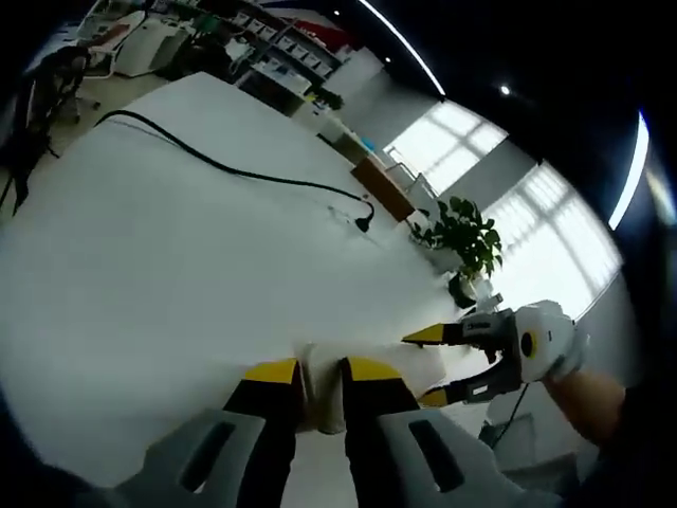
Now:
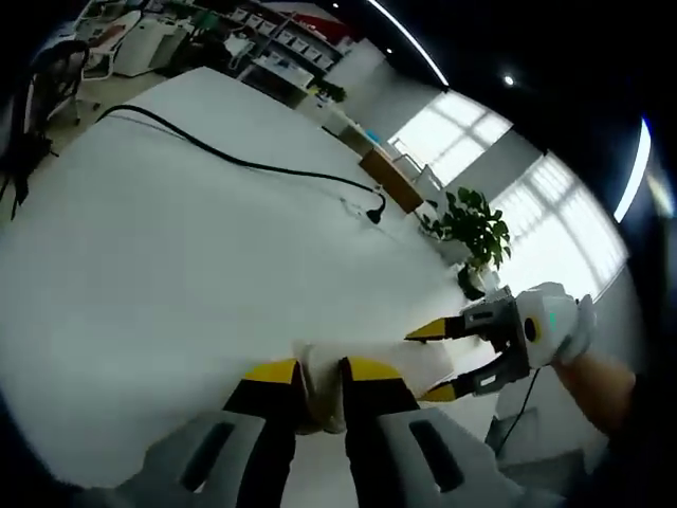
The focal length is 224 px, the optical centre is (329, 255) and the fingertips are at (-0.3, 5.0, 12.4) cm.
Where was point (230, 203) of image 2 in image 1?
[220, 211]
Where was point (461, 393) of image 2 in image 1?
[453, 399]
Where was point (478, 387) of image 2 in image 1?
[470, 396]
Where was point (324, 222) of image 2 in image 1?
[315, 231]
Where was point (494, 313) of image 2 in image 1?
[492, 325]
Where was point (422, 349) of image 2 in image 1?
[419, 353]
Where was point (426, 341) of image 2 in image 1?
[423, 345]
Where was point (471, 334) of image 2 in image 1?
[465, 343]
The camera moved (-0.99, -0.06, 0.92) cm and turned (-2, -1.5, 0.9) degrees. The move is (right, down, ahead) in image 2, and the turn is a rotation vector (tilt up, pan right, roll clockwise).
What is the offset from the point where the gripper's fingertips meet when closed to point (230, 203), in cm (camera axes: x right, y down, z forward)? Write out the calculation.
Match in image 1: (220, 211)
Lens distortion: small
Corrected for the turn = (220, 211) rotated by (2, 1.5, -0.9) degrees = (226, 205)
Disparity in x = 226 - 230 = -4 px, too small to triangulate
Estimated depth ≈ 21.8 cm
Right of the camera ≈ -10.6 cm
Down from the camera ≈ -5.5 cm
From the fingertips = (right, down, depth) - fingertips = (-10.6, -5.5, 21.8) - (-0.3, 5.0, 12.4) = (-10.3, -10.5, 9.4) cm
Is that point where the fingertips would close? no
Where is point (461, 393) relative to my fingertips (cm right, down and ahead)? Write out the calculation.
Match in image 1: (453, 399)
Lens distortion: too large to triangulate
Estimated depth ≈ 16.5 cm
Right of the camera ≈ 13.5 cm
Down from the camera ≈ 14.0 cm
From the fingertips = (right, down, depth) - fingertips = (13.5, 14.0, 16.5) - (-0.3, 5.0, 12.4) = (13.8, 9.0, 4.1) cm
Is that point where the fingertips would close? no
